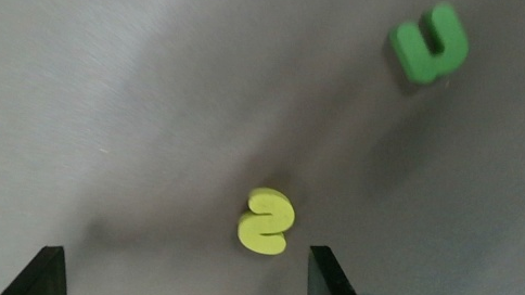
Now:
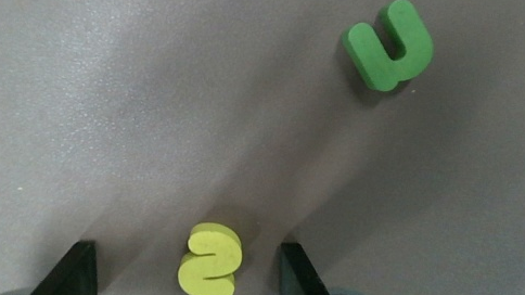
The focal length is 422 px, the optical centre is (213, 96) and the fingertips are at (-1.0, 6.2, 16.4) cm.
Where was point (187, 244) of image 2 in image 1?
[247, 203]
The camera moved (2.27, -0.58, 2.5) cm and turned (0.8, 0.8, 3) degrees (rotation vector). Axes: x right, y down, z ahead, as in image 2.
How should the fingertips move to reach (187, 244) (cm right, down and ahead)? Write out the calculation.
Same point in image 1: (247, 203)
Lens distortion: small
With the camera's turn undone = (247, 203) rotated by (-0.8, -0.8, -3) degrees = (247, 207)
Parallax in x = 247 − 187 = 60 px
Pixels from centre = 247 − 213 = 34 px
Depth = (focal length × move right − pixels from centre × move ahead) ÷ parallax = (422 × 2.27 − 34 × 2.5) ÷ 60 = (957.94 − 85) ÷ 60 = 872.94 ÷ 60 = 14.5 cm
Right of the camera = (x − centre x) × depth ÷ focal length = (187 − 213) × 14.5 ÷ 422 = -0.9 cm
Down from the camera = (y − centre y) × depth ÷ focal length = (244 − 96) × 14.5 ÷ 422 = 5.1 cm
Offset = (right, down, depth) − fingertips = (-0.9, 5.1, 14.5) − (-1.0, 6.2, 16.4) = (0.1, -1.1, -1.9) cm
Between the fingers? maybe
